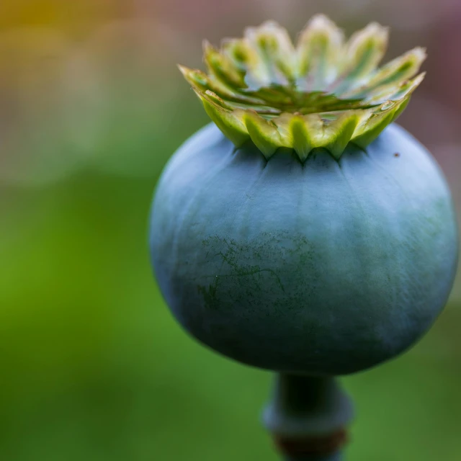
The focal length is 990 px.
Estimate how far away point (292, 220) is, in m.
0.121
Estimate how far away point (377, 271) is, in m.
0.122
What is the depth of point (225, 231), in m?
0.123
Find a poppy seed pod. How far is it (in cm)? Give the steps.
Location: (305, 207)
Edges: (308, 25), (308, 374)
Size in the image = 374 − 25 = 349 px
True size ≈ 4.4 cm
Depth = focal length × true size / size in the image = 990 × 4.4 / 349 = 12.5 cm
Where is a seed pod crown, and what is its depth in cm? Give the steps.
Location: (305, 86)
Edges: (194, 91), (421, 80)
Size in the image = √((421 − 194)² + (91 − 80)²) = 227 px
True size ≈ 3.0 cm
Depth = focal length × true size / size in the image = 990 × 3.0 / 227 = 13.1 cm
